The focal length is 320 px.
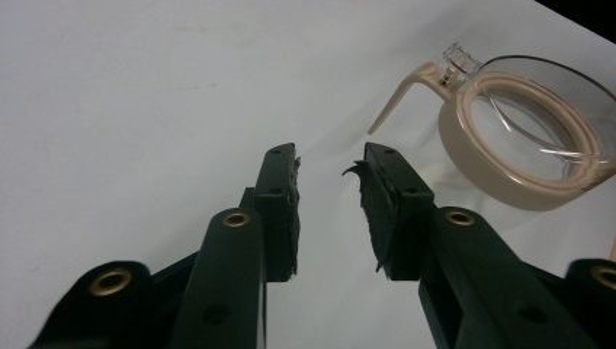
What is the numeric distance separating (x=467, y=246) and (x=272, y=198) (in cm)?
4.6

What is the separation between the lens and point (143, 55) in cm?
25.6

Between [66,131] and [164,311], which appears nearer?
[164,311]

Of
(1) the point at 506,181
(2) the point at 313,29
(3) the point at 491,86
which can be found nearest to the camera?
(1) the point at 506,181

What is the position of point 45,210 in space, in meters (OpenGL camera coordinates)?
(-0.151, -0.021, -0.181)

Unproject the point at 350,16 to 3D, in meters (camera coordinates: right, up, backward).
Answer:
(0.049, 0.174, -0.347)

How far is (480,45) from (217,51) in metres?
0.304

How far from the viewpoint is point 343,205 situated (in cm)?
22.3

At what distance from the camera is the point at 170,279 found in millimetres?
67

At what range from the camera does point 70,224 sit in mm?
179

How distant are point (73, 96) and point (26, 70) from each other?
4.1 cm

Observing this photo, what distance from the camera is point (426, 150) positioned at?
26.8 cm

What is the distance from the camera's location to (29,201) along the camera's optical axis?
0.181 m

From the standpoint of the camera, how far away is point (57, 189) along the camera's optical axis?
7.39 inches

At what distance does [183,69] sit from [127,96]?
0.050 meters

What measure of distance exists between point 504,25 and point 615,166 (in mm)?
337

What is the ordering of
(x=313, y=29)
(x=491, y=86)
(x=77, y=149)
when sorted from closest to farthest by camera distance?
(x=491, y=86)
(x=77, y=149)
(x=313, y=29)

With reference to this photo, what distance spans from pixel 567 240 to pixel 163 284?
30.1 centimetres

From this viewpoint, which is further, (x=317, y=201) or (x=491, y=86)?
(x=317, y=201)

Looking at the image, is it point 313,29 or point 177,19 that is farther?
point 313,29

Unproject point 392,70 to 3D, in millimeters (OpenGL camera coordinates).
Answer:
(87, 103, -314)

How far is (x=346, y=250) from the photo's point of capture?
20.6cm

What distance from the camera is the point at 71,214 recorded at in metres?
0.182
